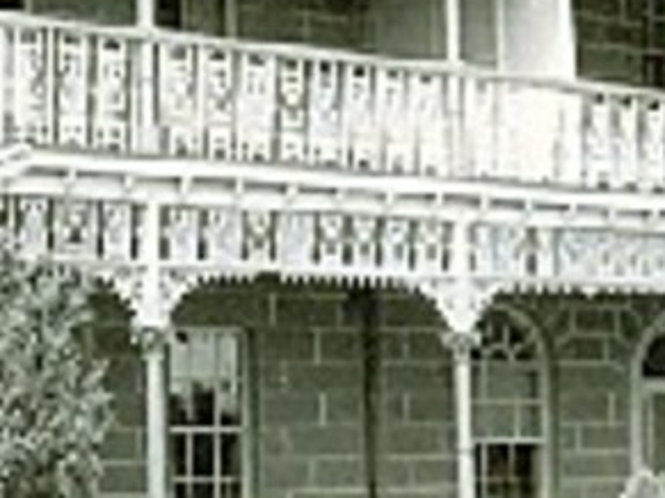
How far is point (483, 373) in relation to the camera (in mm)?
24429

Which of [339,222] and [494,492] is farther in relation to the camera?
[494,492]

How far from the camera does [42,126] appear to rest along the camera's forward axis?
18276 mm

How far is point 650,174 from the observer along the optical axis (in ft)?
73.6

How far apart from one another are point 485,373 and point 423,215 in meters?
4.48

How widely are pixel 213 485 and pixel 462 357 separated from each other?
309 cm

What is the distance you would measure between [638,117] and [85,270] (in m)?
6.71

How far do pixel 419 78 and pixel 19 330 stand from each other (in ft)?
18.9

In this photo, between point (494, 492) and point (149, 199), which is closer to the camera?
point (149, 199)

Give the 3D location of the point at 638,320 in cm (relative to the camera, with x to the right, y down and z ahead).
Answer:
(344, 81, 2562)

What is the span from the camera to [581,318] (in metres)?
25.1

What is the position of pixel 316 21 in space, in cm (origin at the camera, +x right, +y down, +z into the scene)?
(-16, -230, 2325)

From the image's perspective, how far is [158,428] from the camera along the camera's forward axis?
18476 millimetres

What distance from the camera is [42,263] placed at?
1727 centimetres

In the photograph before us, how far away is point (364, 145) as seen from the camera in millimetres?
20316

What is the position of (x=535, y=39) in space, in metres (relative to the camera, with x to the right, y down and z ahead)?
(2.03, -2.08, 22.81)

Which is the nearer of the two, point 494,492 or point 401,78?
point 401,78

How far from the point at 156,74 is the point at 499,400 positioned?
705 cm

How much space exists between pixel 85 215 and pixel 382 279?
9.93 ft

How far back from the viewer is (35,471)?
638 inches

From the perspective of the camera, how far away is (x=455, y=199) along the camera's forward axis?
20693mm
